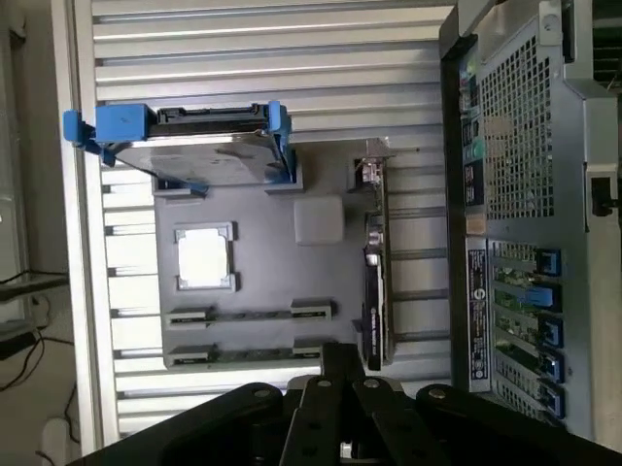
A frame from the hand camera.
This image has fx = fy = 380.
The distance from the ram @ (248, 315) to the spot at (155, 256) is 10.4 cm.
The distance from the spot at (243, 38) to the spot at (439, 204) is 24.5 cm.
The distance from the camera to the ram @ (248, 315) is 35.3 cm.
